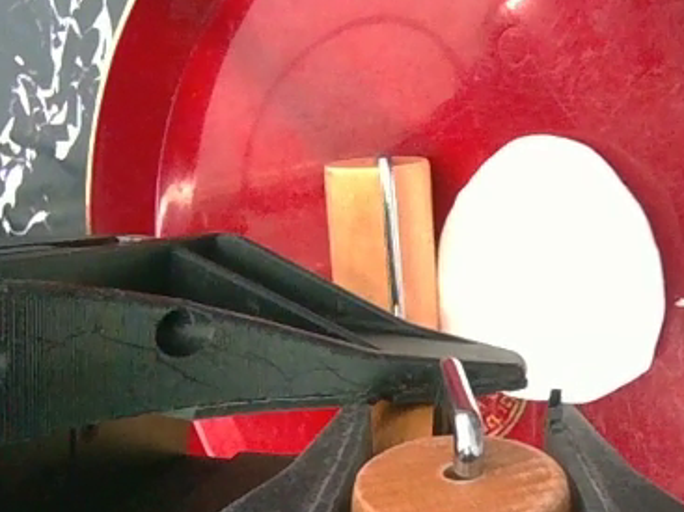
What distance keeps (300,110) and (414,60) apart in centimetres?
5.0

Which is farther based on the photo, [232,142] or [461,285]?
[232,142]

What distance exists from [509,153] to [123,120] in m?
0.152

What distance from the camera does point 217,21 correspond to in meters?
0.290

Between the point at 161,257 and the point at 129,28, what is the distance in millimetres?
145

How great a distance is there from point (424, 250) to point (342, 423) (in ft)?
0.380

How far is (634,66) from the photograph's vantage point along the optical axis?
197 mm

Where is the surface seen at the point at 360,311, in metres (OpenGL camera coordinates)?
(0.005, -0.013, -0.188)

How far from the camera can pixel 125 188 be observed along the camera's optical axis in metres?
0.322

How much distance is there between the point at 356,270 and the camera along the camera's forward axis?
23.8 cm

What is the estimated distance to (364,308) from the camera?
0.188m

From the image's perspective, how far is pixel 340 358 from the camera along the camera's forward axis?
0.150 meters

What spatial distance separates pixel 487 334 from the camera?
0.238 meters

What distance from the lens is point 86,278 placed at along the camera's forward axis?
0.149m

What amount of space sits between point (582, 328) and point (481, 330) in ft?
0.110

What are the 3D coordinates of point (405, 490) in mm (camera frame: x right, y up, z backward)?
(8, -30, -102)

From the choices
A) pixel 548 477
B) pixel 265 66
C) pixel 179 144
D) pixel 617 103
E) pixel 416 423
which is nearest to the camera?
pixel 548 477

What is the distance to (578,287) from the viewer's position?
21.6cm

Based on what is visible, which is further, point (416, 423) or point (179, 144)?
point (179, 144)

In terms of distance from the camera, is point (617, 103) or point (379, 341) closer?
point (379, 341)

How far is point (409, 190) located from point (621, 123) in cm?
6.3

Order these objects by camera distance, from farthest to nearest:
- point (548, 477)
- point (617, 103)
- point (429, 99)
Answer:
point (429, 99), point (617, 103), point (548, 477)

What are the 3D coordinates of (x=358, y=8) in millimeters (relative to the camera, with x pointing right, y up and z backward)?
(6, 75, -253)
